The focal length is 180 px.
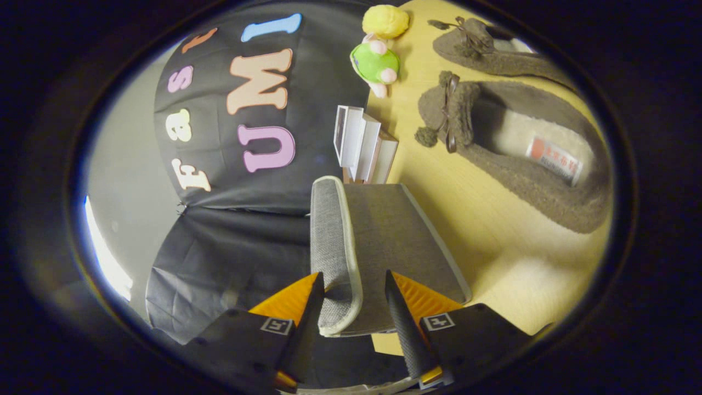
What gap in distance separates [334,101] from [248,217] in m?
0.928

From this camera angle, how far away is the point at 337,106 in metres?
0.731

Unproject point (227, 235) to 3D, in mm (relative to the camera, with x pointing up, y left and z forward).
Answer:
(-214, 781, 883)

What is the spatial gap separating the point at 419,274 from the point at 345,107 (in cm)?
45.9

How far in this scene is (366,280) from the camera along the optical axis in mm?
162

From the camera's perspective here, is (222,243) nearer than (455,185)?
No

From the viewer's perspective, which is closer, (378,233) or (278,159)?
(378,233)

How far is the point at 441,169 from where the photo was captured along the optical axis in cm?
26.2

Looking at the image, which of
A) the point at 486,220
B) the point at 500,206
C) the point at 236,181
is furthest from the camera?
the point at 236,181

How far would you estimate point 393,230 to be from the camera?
8.88 inches

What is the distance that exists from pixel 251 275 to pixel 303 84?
107.8 centimetres

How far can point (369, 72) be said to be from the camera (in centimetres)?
31.1

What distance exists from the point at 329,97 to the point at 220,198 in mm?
1061

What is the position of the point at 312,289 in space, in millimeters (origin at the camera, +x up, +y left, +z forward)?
(-70, 30, 113)

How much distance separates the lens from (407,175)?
14.09 inches

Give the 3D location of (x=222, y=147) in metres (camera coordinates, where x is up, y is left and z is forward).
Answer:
(0.372, 0.757, 0.775)

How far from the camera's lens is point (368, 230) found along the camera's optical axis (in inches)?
8.67

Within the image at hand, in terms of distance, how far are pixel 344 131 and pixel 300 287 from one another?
1.331ft

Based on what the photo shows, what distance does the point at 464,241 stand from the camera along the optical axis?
21.3 cm

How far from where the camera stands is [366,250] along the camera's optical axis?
193mm

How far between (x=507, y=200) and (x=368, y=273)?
0.590 feet

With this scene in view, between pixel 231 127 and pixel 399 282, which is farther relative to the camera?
pixel 231 127

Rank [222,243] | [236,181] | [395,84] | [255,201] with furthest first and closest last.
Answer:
[255,201], [236,181], [222,243], [395,84]
